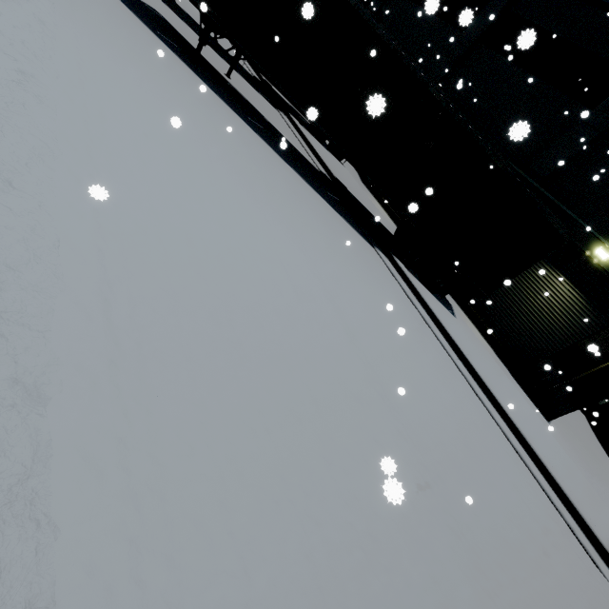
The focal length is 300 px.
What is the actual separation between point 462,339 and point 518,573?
6047 millimetres

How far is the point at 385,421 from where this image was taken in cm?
448

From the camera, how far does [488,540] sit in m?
4.30

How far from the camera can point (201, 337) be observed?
3.25 m

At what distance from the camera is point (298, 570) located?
7.98ft

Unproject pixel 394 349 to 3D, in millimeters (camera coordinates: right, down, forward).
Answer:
(1846, 928, 6250)

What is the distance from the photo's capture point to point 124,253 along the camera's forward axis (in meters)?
3.28

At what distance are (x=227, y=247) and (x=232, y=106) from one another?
7.74 meters

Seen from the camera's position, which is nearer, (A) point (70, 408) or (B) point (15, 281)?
(A) point (70, 408)

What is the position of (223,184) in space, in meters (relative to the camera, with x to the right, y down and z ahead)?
(-1.57, -2.32, 5.87)

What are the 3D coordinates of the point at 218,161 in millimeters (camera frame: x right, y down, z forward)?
(-1814, -3017, 6414)

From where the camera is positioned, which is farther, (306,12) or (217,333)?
(306,12)

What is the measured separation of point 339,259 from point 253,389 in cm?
486

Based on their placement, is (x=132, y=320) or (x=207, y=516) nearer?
(x=207, y=516)

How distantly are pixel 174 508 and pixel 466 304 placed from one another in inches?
585

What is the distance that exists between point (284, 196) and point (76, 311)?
602 cm

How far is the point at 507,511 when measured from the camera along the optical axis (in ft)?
17.0

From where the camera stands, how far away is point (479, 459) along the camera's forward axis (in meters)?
5.68

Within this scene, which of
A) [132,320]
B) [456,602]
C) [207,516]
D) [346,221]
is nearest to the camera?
[207,516]

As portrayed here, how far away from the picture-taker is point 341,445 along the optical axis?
3.59 m

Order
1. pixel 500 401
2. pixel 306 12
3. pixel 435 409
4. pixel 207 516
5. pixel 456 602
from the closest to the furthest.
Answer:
pixel 207 516, pixel 456 602, pixel 306 12, pixel 435 409, pixel 500 401

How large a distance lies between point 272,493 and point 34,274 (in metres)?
2.72

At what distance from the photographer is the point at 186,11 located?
50.3 feet
